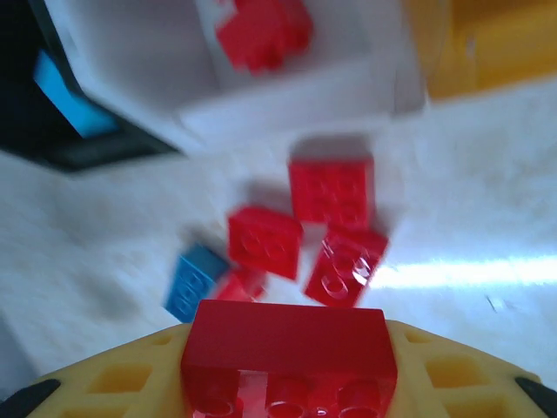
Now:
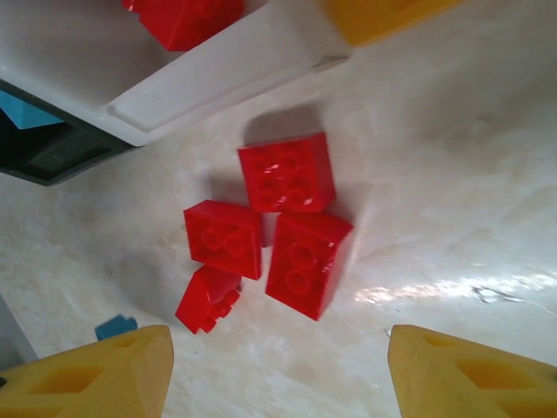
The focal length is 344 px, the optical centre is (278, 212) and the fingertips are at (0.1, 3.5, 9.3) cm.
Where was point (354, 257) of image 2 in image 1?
[383, 264]
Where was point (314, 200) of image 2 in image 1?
[362, 219]
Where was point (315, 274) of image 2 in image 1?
[353, 281]
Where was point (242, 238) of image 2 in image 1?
[283, 243]
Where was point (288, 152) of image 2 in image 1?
[343, 177]
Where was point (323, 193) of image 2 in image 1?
[367, 212]
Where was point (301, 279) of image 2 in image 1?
[339, 284]
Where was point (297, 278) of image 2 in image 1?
[335, 283]
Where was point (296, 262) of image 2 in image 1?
[337, 270]
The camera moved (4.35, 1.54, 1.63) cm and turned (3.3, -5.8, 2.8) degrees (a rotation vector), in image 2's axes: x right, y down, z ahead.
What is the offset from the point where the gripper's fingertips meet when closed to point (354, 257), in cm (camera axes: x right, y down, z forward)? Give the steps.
Same point in image 1: (383, 264)
Lens distortion: small
Without the rotation = (383, 264) rotated by (-3.3, 5.8, -2.8) degrees = (427, 281)
Shift in x = 427 - 354 = 73 px
Pixels from centre = 427 - 278 = 149 px
Depth = (focal length × move right - pixels from centre × move ahead) / shift = (344 × 4.35 - 149 × 1.63) / 73 = (1496.4 - 242.87) / 73 = 1253.53 / 73 = 17.2 cm
Right of the camera = (x - centre x) × depth / focal length = (354 - 278) × 17.2 / 344 = 3.8 cm
Down from the camera = (y - centre y) × depth / focal length = (257 - 212) × 17.2 / 344 = 2.2 cm
From the fingertips = (right, down, depth) - fingertips = (3.8, 2.2, 17.2) - (0.1, 3.5, 9.3) = (3.7, -1.3, 7.9) cm
Between the fingers? no
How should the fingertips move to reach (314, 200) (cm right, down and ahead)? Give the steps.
Same point in image 1: (362, 219)
Lens distortion: small
Without the rotation = (362, 219) rotated by (-3.3, 5.8, -2.8) degrees = (401, 234)
Shift in x = 401 - 314 = 87 px
Pixels from centre = 401 - 278 = 123 px
Depth = (focal length × move right - pixels from centre × move ahead) / shift = (344 × 4.35 - 123 × 1.63) / 87 = (1496.4 - 200.49) / 87 = 1295.91 / 87 = 14.9 cm
Right of the camera = (x - centre x) × depth / focal length = (314 - 278) × 14.9 / 344 = 1.6 cm
Down from the camera = (y - centre y) × depth / focal length = (200 - 212) × 14.9 / 344 = -0.5 cm
From the fingertips = (right, down, depth) - fingertips = (1.6, -0.5, 14.9) - (0.1, 3.5, 9.3) = (1.5, -4.0, 5.6) cm
Between the fingers? no
